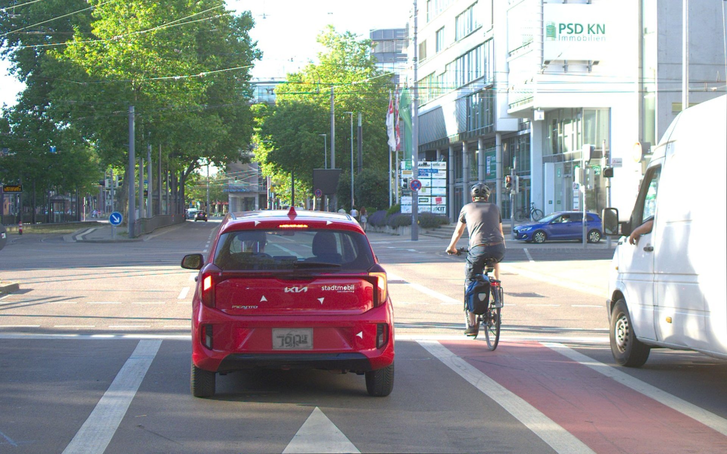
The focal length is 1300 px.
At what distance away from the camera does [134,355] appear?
12943 mm

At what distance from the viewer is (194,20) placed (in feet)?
229

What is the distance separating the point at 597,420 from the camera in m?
9.41

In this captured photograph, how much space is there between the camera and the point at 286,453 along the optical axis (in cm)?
805

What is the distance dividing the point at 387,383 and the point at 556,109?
6270cm

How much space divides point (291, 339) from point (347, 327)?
0.44 metres

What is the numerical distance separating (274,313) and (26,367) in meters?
3.31

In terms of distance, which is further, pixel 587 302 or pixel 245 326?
pixel 587 302

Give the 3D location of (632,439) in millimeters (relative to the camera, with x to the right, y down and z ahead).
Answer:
(1824, 1450, 8719)

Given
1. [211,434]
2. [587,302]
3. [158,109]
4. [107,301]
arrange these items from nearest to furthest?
1. [211,434]
2. [107,301]
3. [587,302]
4. [158,109]

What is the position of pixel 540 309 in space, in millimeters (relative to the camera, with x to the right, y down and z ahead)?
(2748, 1327, 19815)

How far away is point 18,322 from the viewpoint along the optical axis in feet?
54.1

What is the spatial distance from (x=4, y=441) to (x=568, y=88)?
65.3m

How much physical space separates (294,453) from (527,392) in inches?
134

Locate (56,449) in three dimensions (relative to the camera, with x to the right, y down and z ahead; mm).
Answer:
(-1899, 1408, 8100)

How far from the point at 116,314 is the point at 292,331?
8.29m

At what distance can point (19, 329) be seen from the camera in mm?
15527

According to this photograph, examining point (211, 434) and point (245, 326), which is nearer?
point (211, 434)

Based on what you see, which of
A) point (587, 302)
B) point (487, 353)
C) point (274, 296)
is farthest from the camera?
point (587, 302)

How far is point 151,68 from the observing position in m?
66.2

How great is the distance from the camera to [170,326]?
16.1m

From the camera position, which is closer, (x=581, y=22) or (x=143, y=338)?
(x=143, y=338)

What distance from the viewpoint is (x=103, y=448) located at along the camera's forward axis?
26.6 ft
